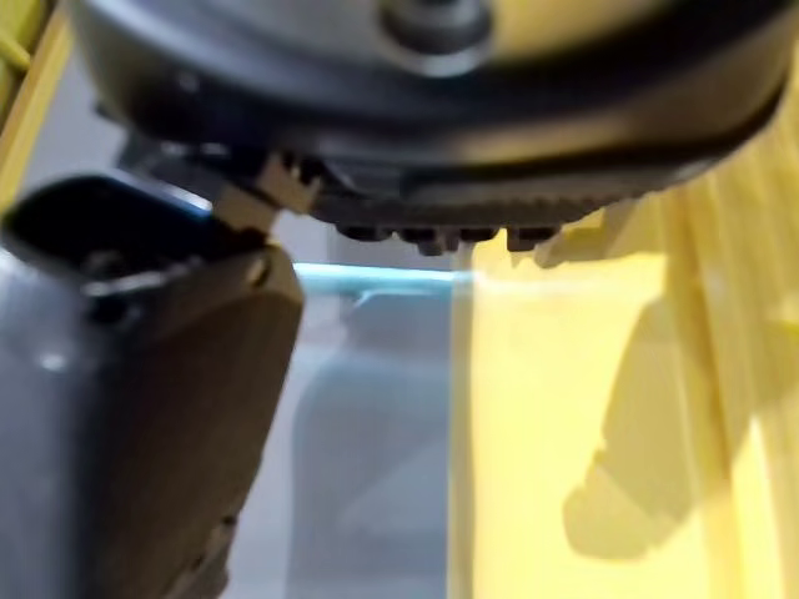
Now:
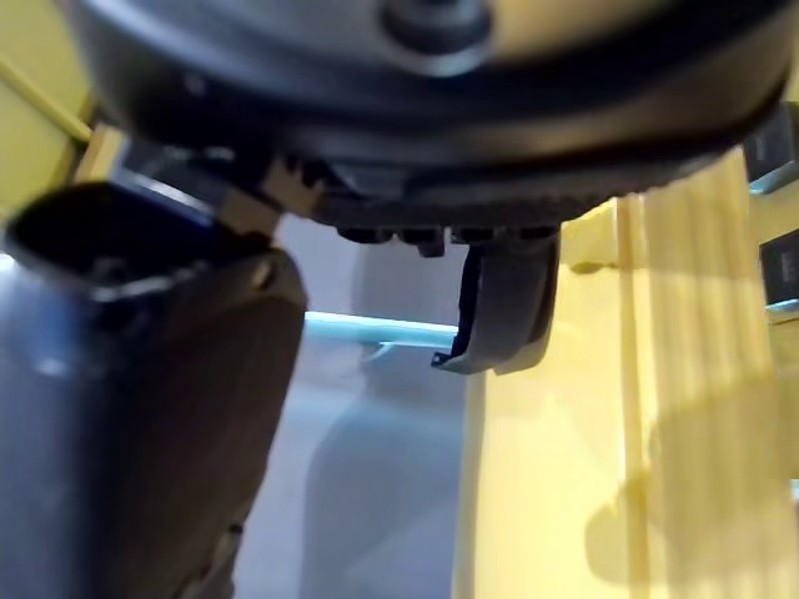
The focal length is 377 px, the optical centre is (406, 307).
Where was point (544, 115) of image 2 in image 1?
on the gripper
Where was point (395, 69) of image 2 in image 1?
moved
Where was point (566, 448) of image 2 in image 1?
hidden
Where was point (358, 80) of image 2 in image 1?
moved
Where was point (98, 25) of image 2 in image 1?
on the gripper
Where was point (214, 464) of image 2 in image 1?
on the gripper
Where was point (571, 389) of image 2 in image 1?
hidden
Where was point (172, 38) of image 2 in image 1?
moved
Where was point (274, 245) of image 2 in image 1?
on the gripper
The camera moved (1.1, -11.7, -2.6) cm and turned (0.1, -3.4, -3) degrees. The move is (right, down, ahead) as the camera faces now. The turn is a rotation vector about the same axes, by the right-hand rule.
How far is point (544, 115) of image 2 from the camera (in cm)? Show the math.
Same point in image 1: it moves with the camera, so can't triangulate
Depth ≈ 4.8 cm
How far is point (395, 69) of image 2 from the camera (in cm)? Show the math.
Same point in image 1: it moved, so can't triangulate
Depth ≈ 4.5 cm
